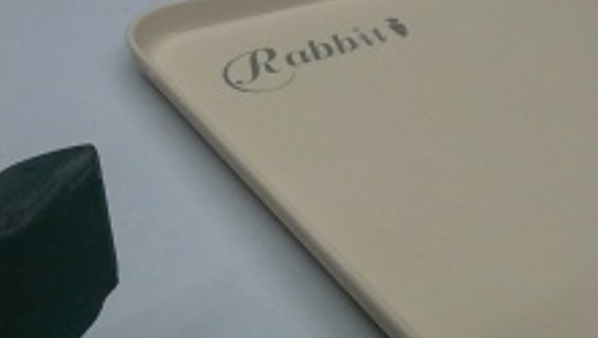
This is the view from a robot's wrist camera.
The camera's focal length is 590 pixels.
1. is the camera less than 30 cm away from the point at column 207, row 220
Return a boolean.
true
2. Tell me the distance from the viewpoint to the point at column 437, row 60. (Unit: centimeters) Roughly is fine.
27 cm
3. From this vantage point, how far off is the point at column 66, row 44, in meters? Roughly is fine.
0.27 m
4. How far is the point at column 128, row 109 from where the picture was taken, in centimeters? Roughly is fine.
23 cm
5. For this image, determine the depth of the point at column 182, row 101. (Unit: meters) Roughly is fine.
0.22 m
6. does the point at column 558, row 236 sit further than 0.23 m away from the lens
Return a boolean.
false
